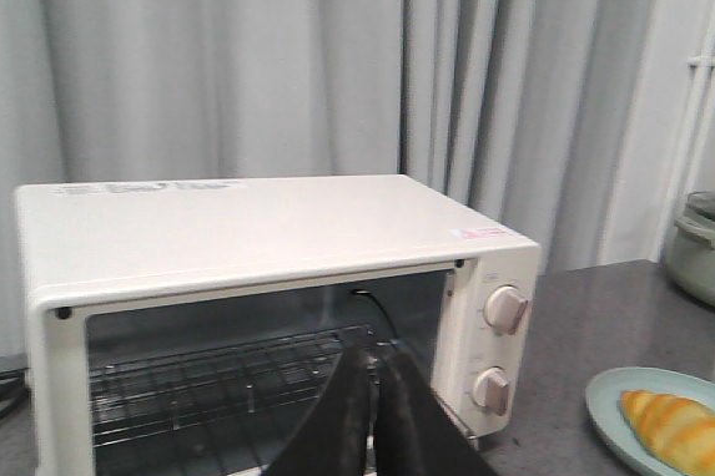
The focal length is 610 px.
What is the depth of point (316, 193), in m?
0.537
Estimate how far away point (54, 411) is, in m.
0.344
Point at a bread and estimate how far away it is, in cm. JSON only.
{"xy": [674, 428], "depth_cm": 55.9}
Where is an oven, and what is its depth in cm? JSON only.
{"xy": [142, 419], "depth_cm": 47.9}
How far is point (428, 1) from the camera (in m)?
0.705
